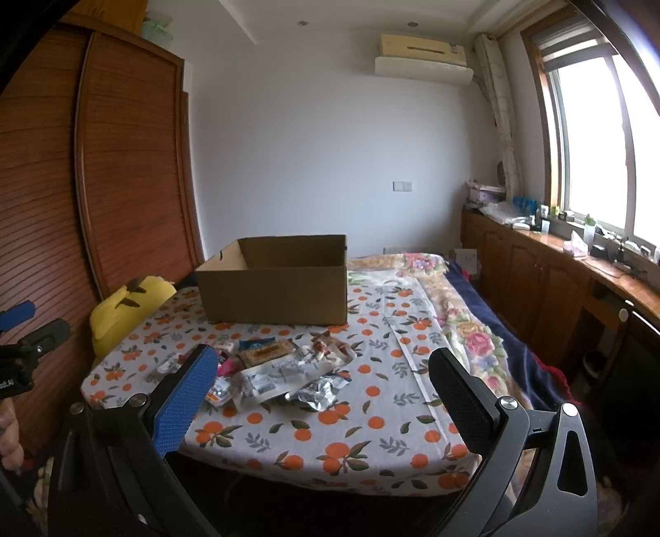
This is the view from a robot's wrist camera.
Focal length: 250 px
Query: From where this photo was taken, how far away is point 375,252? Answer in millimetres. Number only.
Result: 2293
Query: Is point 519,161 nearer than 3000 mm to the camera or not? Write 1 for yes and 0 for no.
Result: 1
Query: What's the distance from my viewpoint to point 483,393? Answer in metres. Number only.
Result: 0.068
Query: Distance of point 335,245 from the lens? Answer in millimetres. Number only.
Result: 657
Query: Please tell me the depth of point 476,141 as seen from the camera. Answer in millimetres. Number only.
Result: 1801
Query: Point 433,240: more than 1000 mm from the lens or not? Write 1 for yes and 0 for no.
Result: 1
